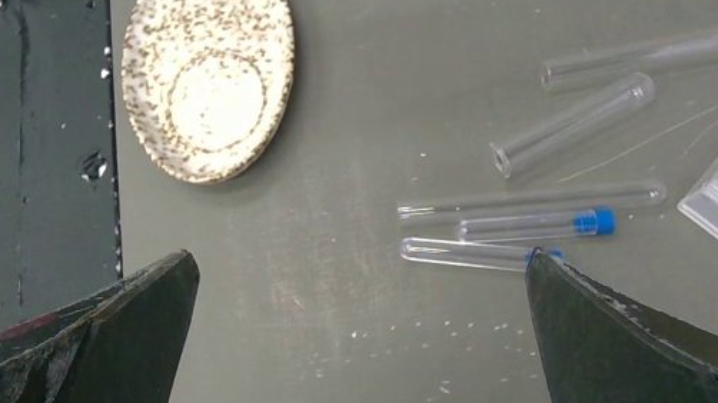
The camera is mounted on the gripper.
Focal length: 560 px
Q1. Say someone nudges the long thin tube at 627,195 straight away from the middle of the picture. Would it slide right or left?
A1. Right.

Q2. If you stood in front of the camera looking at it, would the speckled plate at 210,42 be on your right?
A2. Yes.

